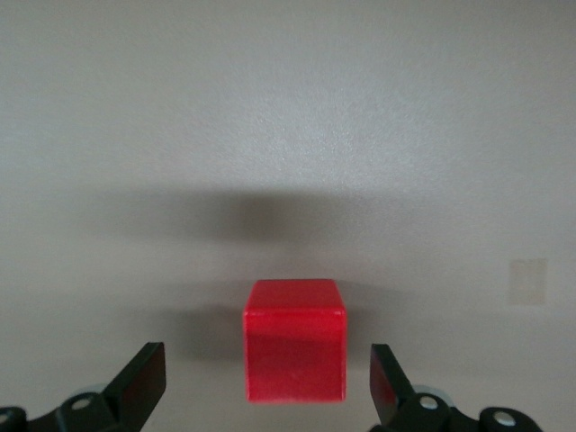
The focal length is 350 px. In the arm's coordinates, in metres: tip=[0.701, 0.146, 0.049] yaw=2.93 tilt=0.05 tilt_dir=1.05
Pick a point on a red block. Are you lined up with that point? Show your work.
Red block: at (294, 319)
Spot straight below the gripper: (270, 339)
Offset right in the image ≈ 0.013 m
Offset up in the image ≈ 0.011 m
Image right, in the arm's axes = (cos(yaw), sin(yaw)) = (cos(2.93), sin(2.93)) = (-0.978, 0.210)
Image up, in the arm's axes = (-sin(yaw), cos(yaw)) = (-0.210, -0.978)
Move = offset right · image right + offset up · image up = 0.013 · (-0.978, 0.210) + 0.011 · (-0.210, -0.978) = (-0.015, -0.008) m
Target = tip + move = (0.701, 0.146) + (-0.015, -0.008) = (0.686, 0.138) m
Distance to move = √((-0.015)² + (-0.008)²) = 0.017 m
Lined up (within 0.02 m)? 0.017 < 0.02, so yes
